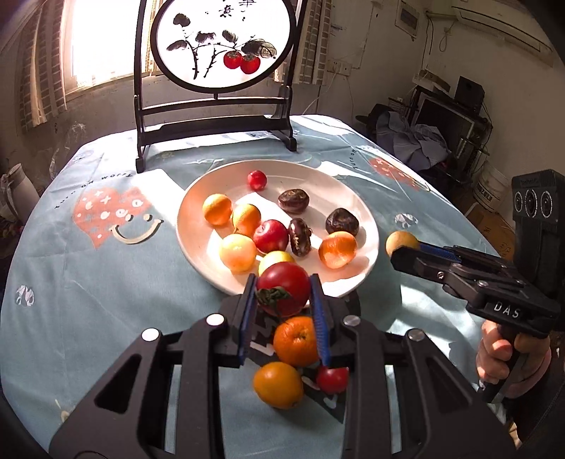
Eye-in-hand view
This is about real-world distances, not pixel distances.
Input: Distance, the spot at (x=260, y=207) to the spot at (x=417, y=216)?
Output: ~0.284 meters.
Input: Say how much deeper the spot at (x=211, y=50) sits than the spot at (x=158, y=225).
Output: ~0.062 meters.
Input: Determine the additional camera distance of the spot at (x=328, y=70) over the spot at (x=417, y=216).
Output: ~0.672 meters.
